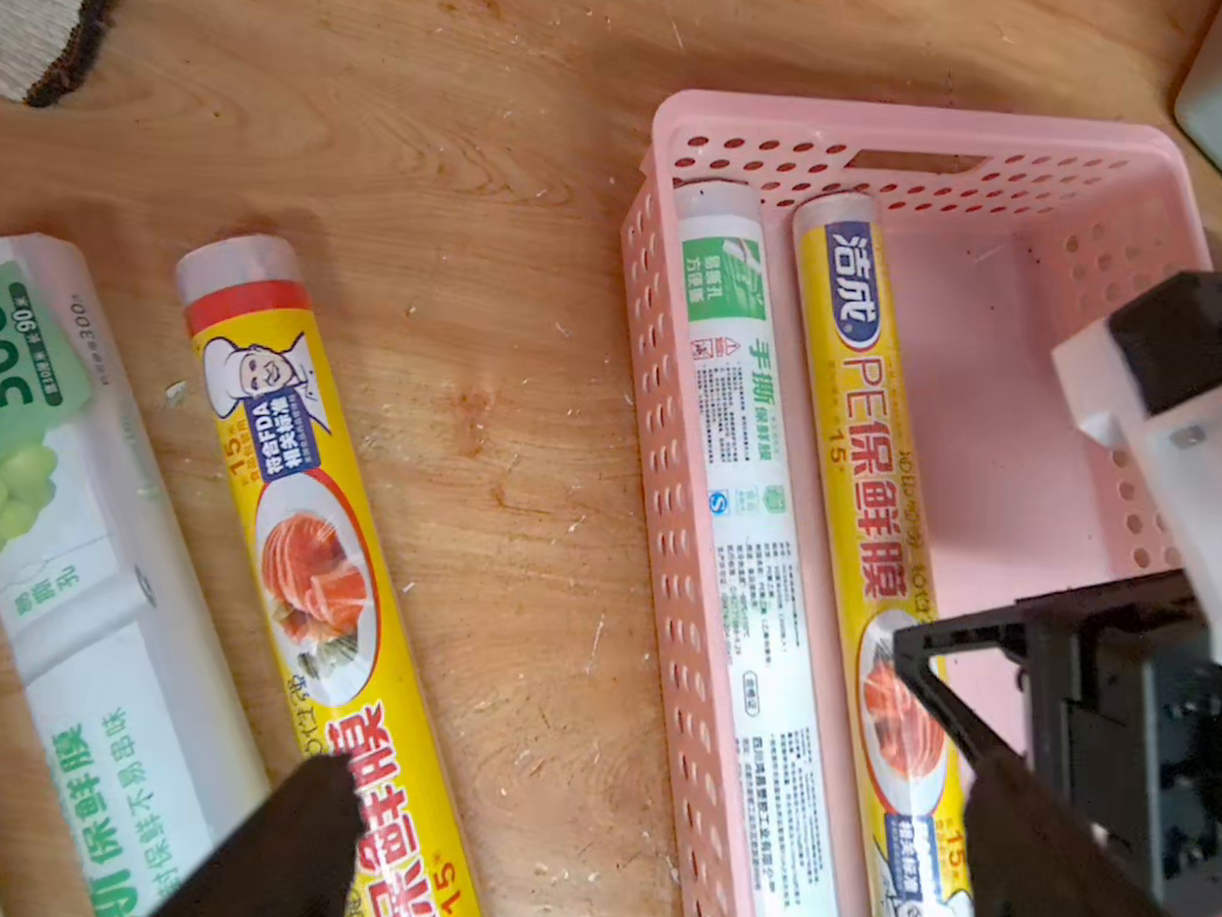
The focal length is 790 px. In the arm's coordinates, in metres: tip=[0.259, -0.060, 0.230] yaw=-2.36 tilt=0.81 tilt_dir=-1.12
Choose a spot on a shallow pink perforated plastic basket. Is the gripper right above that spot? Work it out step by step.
Shallow pink perforated plastic basket: at (1040, 217)
Going straight down, the gripper lands at: (459, 659)
Gap right in the picture ~ 0.278 m
Gap up in the picture ~ 0.195 m
Picture right, in the arm's axes = (cos(yaw), sin(yaw)) = (cos(-2.36), sin(-2.36)) = (-0.710, -0.704)
Picture up, in the arm's axes = (-sin(yaw), cos(yaw)) = (0.704, -0.710)
Move = gap right * picture right + gap up * picture up = 0.278 * (-0.710, -0.704) + 0.195 * (0.704, -0.710) = (-0.060, -0.334) m
New position = tip + move = (0.259, -0.060) + (-0.060, -0.334) = (0.199, -0.394) m
Distance to move = sqrt((-0.060)**2 + (-0.334)**2) = 0.339 m
Lined up (within 0.02 m)? 0.339 >= 0.02, so no
